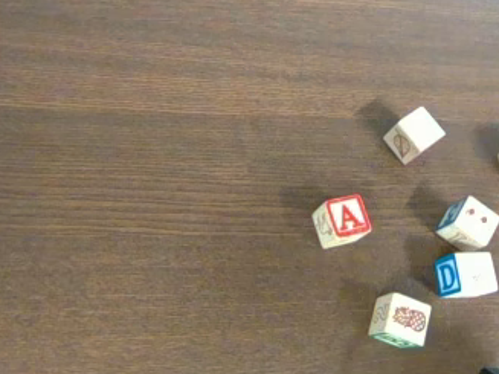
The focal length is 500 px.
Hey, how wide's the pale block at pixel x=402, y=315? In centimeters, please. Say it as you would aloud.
four centimetres
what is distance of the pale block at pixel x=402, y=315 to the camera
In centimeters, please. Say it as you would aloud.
thirty-five centimetres
